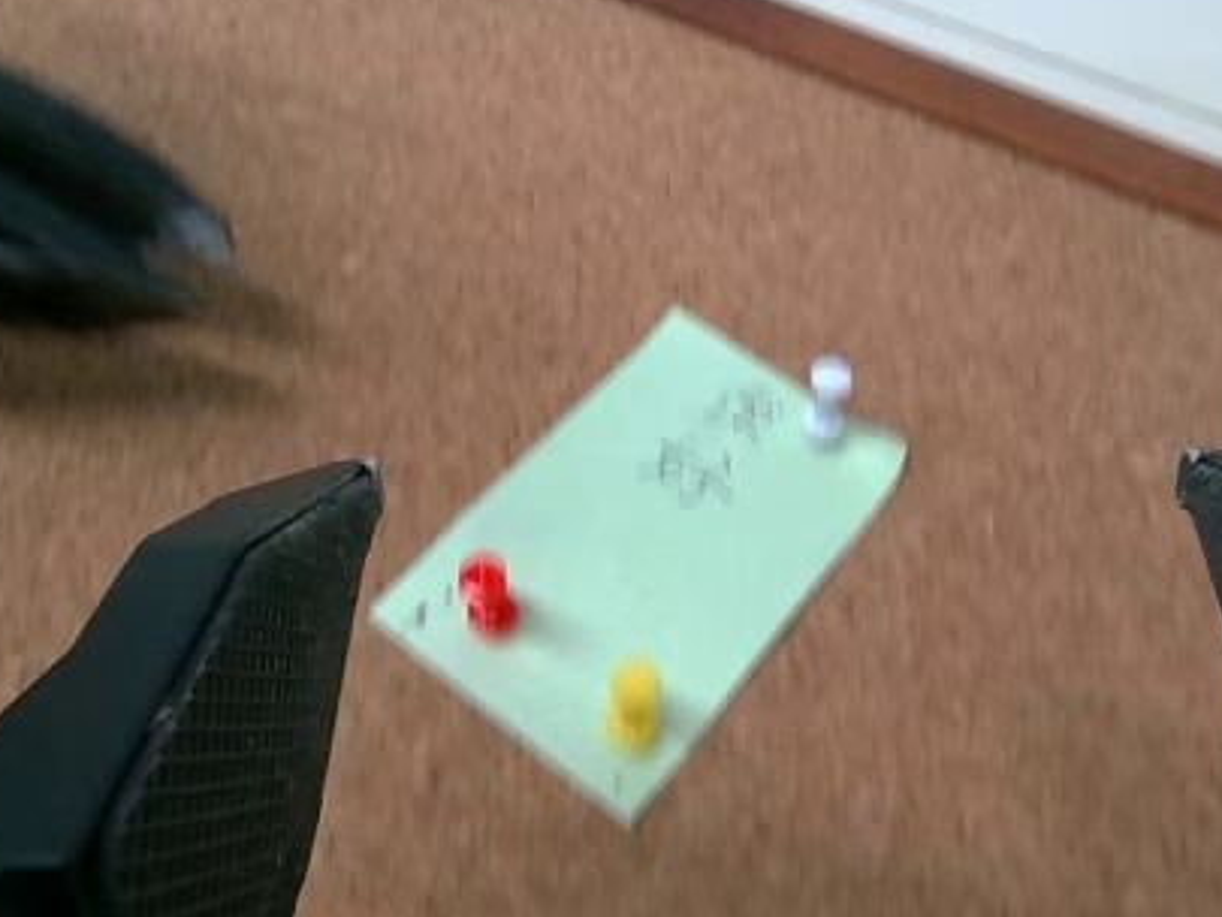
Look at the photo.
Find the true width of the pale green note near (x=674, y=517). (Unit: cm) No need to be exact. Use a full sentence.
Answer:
A grasp on the pale green note near (x=674, y=517) requires a jaw opening of about 5 cm.
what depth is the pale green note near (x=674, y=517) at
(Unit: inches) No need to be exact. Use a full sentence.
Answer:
The distance between the lens and the pale green note near (x=674, y=517) is 7 in.
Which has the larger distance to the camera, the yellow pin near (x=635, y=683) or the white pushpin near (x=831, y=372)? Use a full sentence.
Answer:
Looking at the yellow pin near (x=635, y=683) and the white pushpin near (x=831, y=372), the one further back is the white pushpin.
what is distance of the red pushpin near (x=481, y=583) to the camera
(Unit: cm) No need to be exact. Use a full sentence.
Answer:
From the viewpoint of this photo, the red pushpin near (x=481, y=583) is 17 cm away.
